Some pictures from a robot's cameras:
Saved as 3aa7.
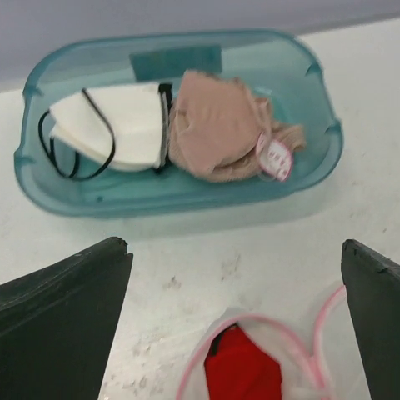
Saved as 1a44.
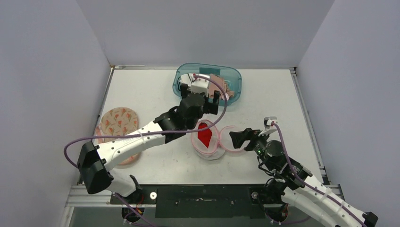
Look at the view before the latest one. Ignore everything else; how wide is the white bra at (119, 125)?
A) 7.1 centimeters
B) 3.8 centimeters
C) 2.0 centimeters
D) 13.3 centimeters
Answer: D
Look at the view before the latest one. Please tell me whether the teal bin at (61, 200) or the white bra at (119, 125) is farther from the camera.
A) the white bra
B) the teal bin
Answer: A
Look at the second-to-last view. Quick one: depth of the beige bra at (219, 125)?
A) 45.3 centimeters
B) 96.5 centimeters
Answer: A
